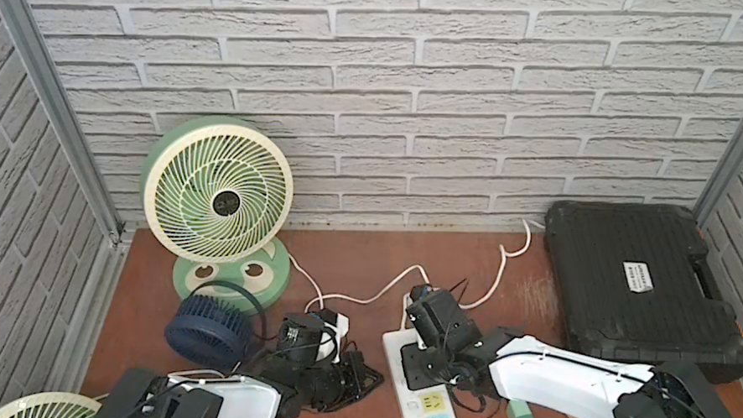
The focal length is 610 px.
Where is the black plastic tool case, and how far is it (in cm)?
(636, 286), 104.5 cm
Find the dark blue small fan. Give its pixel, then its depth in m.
(215, 318), 1.042 m
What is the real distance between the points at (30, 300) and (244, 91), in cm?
49.2
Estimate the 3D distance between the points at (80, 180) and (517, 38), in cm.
81.6
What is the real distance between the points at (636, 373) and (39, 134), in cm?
97.2
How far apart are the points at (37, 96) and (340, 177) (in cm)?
52.7
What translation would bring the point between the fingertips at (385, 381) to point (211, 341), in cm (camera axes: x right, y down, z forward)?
-26.8, -6.4, -1.4
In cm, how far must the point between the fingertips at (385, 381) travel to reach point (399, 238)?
37.1
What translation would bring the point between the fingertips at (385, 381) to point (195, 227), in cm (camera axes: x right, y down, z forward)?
-29.6, -24.0, -0.2
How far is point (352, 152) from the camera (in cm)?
112.6
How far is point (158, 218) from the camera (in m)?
0.915
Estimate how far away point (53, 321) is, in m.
1.060
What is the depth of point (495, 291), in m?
1.113
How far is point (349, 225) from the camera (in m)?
1.266
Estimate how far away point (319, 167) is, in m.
1.151
